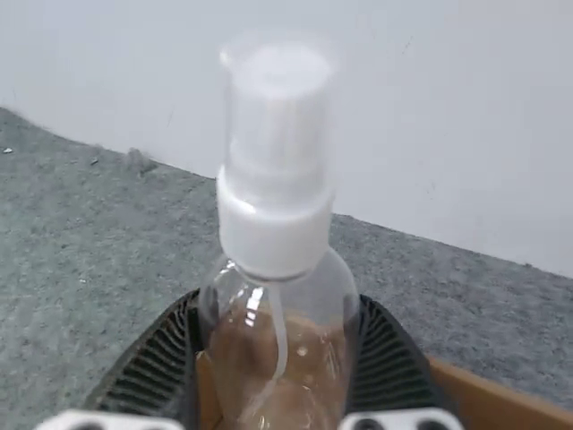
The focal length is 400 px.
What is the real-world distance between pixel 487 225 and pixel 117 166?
34.1cm

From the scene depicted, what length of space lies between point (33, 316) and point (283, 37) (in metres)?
0.239

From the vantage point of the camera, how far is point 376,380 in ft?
0.287

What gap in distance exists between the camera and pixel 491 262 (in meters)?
0.290

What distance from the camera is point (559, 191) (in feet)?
0.809

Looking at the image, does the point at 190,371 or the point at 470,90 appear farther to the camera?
the point at 470,90

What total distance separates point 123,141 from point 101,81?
0.060m

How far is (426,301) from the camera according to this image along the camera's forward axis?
261 mm

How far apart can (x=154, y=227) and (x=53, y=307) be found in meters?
0.094

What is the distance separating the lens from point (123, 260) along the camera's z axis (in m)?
0.293

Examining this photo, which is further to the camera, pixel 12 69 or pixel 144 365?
pixel 12 69

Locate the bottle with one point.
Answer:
[278,260]

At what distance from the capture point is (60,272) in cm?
28.2

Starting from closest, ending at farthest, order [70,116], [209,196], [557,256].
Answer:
[557,256] → [209,196] → [70,116]

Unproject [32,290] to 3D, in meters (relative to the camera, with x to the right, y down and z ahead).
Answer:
(-0.174, 0.050, 0.268)

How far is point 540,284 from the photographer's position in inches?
10.68

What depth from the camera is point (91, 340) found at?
9.25 inches

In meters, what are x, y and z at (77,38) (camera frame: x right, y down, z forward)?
(-0.194, -0.157, 0.360)
